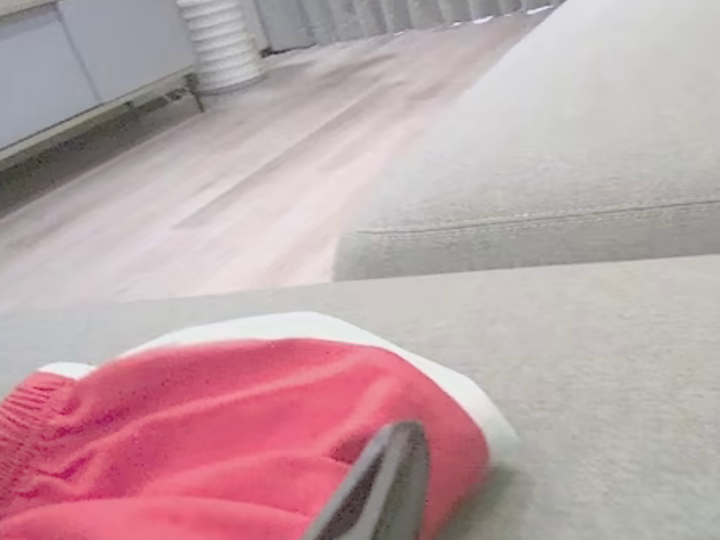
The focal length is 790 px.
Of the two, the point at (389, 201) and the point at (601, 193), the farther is the point at (389, 201).
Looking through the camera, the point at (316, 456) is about 7.5in away.
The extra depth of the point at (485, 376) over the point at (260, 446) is 2.8in.
